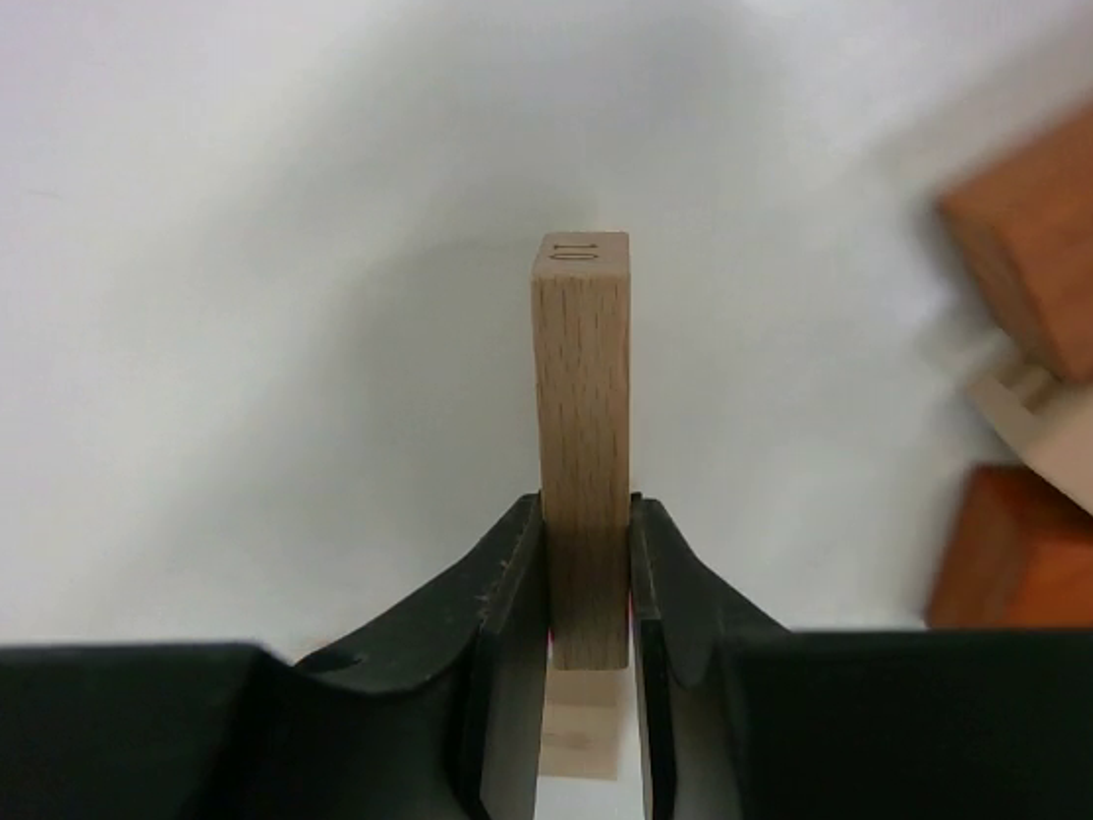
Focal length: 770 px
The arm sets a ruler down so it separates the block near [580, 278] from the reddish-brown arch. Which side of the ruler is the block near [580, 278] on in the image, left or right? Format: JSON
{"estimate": "left"}

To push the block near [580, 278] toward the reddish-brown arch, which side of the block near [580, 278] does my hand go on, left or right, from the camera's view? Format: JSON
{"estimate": "left"}

